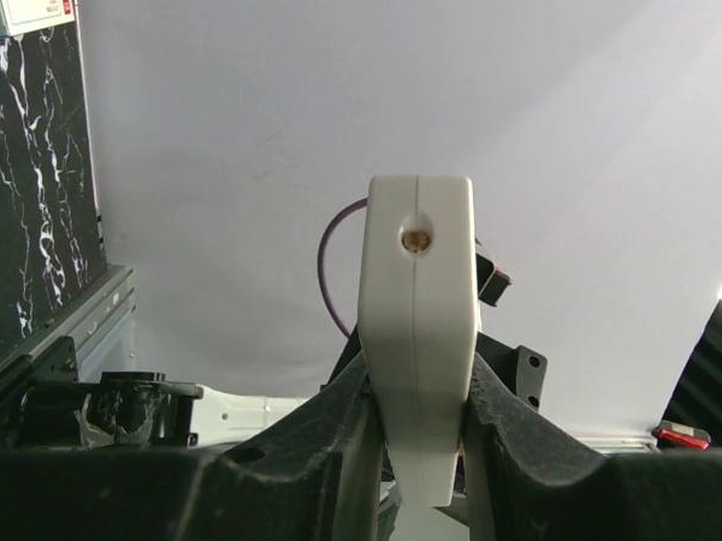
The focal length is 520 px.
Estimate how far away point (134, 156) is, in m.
0.668
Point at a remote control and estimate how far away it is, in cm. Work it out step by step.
Position in the image: (416, 337)
Opposite edges: (360, 341), (475, 341)
Size in pixels = 475 - 360 = 115 px
Real size ~ 1.9 cm
Depth = focal length * real size / size in pixels = 520 * 1.9 / 115 = 8.6 cm
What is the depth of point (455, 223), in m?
0.092
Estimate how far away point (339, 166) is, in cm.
71.1
